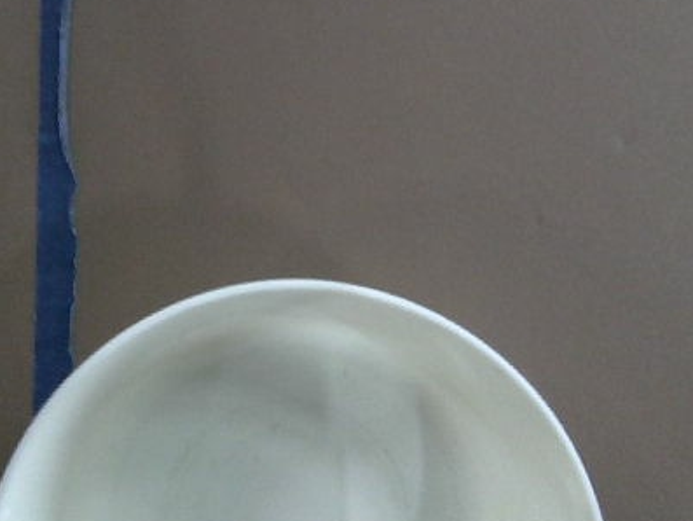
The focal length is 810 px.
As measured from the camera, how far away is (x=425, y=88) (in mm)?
206

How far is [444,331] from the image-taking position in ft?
0.626

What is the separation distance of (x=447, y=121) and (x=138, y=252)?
8.4 centimetres

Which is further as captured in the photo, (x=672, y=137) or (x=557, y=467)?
(x=672, y=137)

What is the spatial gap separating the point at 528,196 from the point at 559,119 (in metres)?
0.021

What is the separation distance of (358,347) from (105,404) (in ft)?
0.200

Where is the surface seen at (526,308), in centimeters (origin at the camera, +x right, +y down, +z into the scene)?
(4.5, 1.2, 21.0)

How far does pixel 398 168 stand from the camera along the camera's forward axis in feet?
0.673

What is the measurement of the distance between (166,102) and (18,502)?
9.9cm

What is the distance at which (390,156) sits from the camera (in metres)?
0.205

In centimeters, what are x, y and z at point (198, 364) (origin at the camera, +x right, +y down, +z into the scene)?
(-3.5, 2.5, 19.3)

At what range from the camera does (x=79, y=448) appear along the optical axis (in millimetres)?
185

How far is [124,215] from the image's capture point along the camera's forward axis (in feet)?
0.646

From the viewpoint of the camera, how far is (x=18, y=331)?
194mm

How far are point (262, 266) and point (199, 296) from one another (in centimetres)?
2.1

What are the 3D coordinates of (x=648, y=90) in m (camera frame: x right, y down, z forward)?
(0.077, -0.044, 0.213)

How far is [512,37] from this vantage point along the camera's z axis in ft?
0.683

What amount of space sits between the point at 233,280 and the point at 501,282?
68 millimetres

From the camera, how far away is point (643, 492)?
21.5cm
